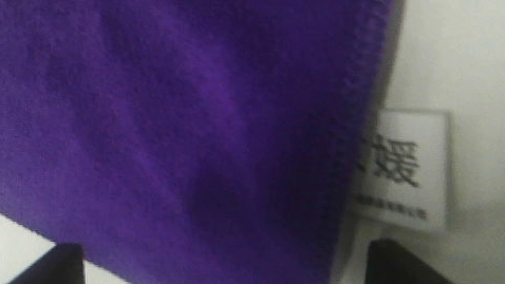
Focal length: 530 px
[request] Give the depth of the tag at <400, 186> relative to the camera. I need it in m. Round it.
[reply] ~0.10 metres
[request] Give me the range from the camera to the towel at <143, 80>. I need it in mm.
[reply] ~123 millimetres
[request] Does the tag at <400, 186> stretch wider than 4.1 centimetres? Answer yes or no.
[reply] no
